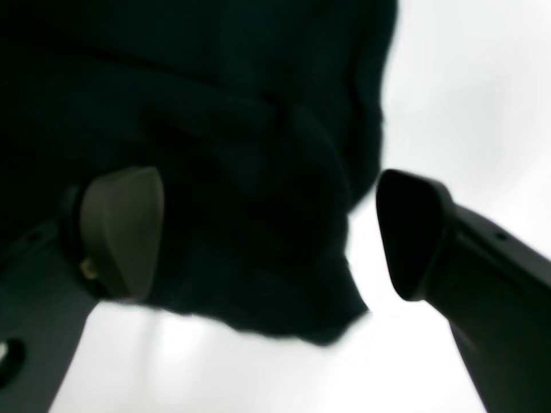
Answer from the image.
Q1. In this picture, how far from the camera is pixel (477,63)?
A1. 20.1 cm

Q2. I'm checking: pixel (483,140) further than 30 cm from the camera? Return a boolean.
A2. False

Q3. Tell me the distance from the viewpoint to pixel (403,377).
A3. 21.6 cm

